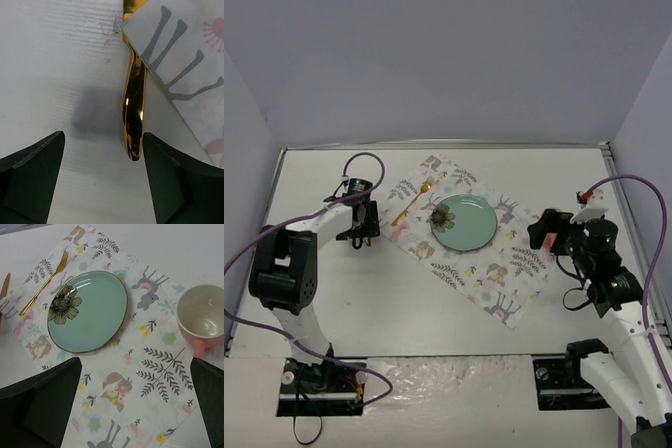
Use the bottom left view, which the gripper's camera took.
[INFO] the pink cup @ (x=207, y=315) lateral side relative to the gripper: Right.
[INFO] the plate @ (x=87, y=312) sideways distance from gripper: 109 mm to the left.
[INFO] fingertips to the plate @ (x=87, y=312) along approach axis: 230 mm.
[INFO] the pink cup @ (x=207, y=315) offset from the fingertips along pointing direction: 163 mm.
